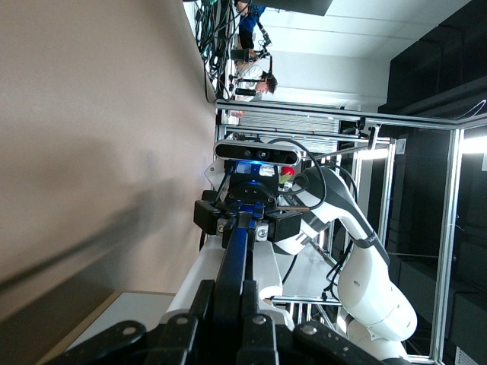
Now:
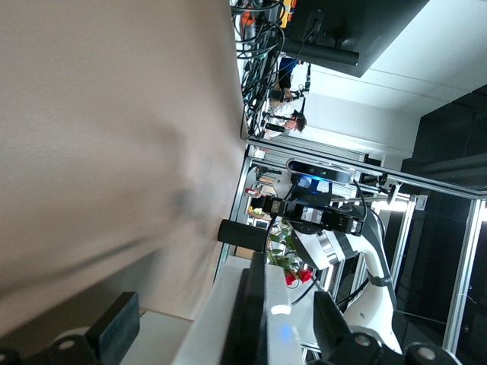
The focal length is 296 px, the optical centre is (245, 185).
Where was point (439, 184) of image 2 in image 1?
[418, 119]
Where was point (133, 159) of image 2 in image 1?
[48, 109]
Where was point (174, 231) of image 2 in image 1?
[142, 204]
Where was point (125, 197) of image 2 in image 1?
[49, 160]
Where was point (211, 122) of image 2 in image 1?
[164, 76]
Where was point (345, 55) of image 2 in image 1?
out of view
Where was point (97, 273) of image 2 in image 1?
[29, 259]
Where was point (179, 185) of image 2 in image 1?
[136, 150]
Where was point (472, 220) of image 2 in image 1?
[453, 151]
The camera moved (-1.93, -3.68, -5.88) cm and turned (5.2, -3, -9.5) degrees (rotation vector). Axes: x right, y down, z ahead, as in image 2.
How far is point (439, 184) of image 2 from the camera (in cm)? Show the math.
Same point in image 1: (418, 119)
Lens distortion: small
With the camera's turn undone = (418, 119) rotated by (-5.2, 3, 9.5) degrees = (444, 176)
Shift in y = 176 - 184 = -8 px, too small to triangulate
Estimated depth ≈ 138.7 cm
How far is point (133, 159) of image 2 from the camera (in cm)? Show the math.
Same point in image 1: (48, 109)
Lens distortion: small
With the camera's turn undone = (48, 109) rotated by (-5.2, 3, 9.5) degrees = (86, 111)
Shift in y = 111 - 159 = -48 px
Pixels from centre = 111 - 185 = -74 px
Depth = (focal length · move down - pixels from centre · move ahead) / shift = (296 · (-3.68) - (-74) · (-5.88)) / (-48) = (-1089.28 - 435.12) / (-48) = -1524.4 / (-48) = 31.8 cm
